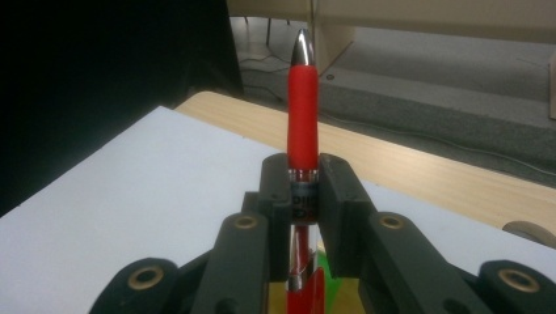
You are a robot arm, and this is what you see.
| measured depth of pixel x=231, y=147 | 40.8 cm |
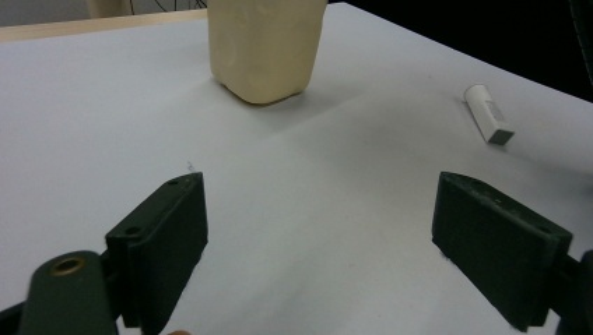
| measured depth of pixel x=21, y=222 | 17.0 cm |
